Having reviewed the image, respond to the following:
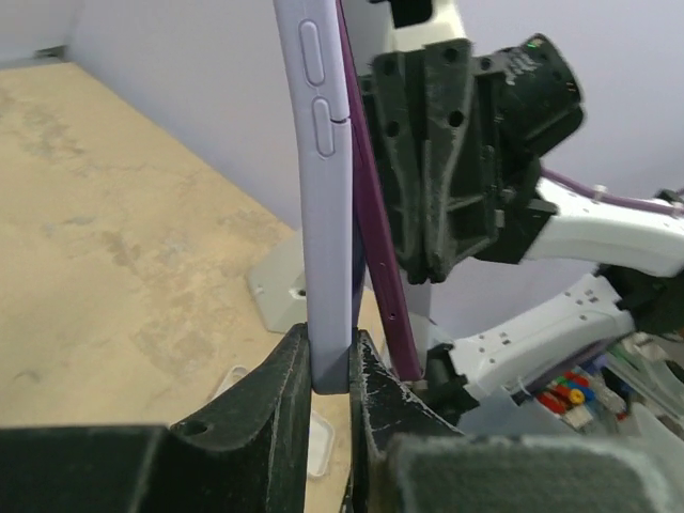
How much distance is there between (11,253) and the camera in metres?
0.49

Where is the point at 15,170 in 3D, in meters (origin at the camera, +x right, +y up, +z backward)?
(-0.394, 0.104, -0.561)

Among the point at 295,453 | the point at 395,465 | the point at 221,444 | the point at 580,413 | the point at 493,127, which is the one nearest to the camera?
the point at 395,465

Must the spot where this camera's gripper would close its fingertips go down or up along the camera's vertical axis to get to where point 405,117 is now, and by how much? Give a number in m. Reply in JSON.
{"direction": "up", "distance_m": 0.091}

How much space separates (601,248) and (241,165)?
0.62 metres

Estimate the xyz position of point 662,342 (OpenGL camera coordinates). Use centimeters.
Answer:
(59.0, -15.8, -82.0)

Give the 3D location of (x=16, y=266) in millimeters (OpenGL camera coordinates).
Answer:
(-336, -11, -479)

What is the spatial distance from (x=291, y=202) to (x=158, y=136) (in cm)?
24.9

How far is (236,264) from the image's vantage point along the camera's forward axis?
2.233 ft

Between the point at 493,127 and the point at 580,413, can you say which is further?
the point at 580,413

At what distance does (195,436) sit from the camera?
0.07 m

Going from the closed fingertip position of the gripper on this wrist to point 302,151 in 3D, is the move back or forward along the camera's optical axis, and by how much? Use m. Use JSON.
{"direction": "back", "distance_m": 0.044}

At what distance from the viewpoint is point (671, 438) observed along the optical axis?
1137mm

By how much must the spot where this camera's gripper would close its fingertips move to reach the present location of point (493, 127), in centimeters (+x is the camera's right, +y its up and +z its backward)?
(8.2, 9.2, -8.8)

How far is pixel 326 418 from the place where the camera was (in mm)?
580

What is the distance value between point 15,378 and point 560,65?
0.49 metres

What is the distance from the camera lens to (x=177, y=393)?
48.7 cm

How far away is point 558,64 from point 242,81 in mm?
597

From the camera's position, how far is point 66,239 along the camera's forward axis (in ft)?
1.76

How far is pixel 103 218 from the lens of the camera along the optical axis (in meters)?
0.59

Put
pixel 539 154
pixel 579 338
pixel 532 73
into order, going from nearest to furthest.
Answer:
pixel 532 73
pixel 539 154
pixel 579 338

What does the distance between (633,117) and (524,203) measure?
451mm

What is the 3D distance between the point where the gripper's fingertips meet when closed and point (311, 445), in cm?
43.8

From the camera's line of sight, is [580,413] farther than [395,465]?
Yes

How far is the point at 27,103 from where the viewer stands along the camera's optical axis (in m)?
0.65

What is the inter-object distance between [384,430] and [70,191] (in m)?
0.64

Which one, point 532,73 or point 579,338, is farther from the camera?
point 579,338
